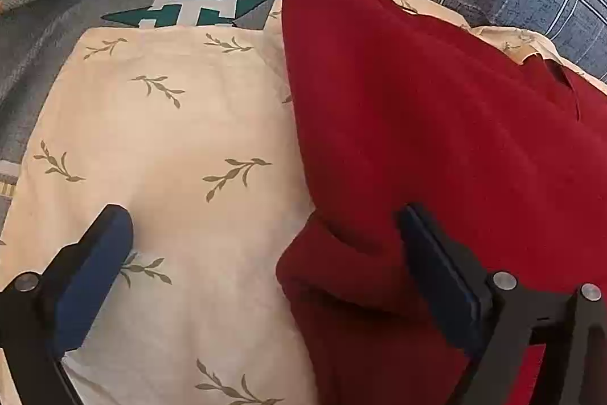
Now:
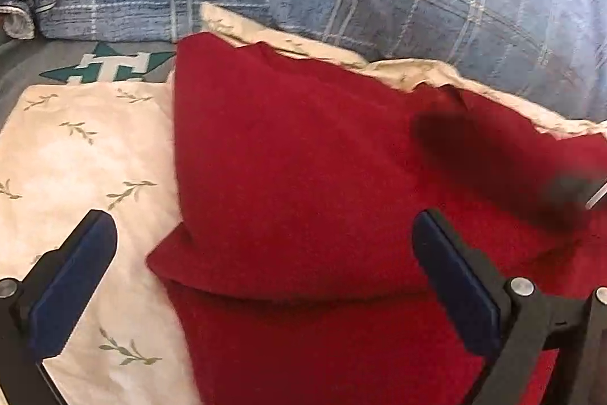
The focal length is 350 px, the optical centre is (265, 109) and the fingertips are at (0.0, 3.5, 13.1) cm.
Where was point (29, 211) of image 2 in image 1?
[95, 200]
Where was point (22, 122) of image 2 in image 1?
[81, 74]
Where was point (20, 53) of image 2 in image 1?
out of view
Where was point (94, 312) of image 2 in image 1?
[190, 340]
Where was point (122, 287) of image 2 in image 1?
[225, 304]
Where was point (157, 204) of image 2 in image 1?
[272, 191]
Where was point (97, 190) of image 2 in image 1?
[189, 170]
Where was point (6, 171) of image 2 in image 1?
[61, 141]
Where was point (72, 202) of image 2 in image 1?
[154, 187]
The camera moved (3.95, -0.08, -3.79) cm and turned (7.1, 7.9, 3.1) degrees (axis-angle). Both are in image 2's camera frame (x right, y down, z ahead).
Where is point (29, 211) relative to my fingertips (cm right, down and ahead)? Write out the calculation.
Match in image 1: (95, 200)
Lens distortion: too large to triangulate
Depth ≈ 13.6 cm
Right of the camera ≈ -11.4 cm
Down from the camera ≈ 4.9 cm
Offset = (right, down, depth) - fingertips = (-11.4, 4.9, 13.6) - (0.0, 3.5, 13.1) = (-11.4, 1.4, 0.5) cm
If I closed now, would that point be between the fingertips? no
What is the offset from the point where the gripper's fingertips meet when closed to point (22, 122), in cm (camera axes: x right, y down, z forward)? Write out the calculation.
Match in image 1: (81, 74)
Lens distortion: too large to triangulate
Depth ≈ 17.8 cm
Right of the camera ≈ -15.0 cm
Down from the camera ≈ 0.8 cm
Offset = (right, down, depth) - fingertips = (-15.0, 0.8, 17.8) - (0.0, 3.5, 13.1) = (-15.0, -2.7, 4.7) cm
If I closed now, would that point be between the fingertips? no
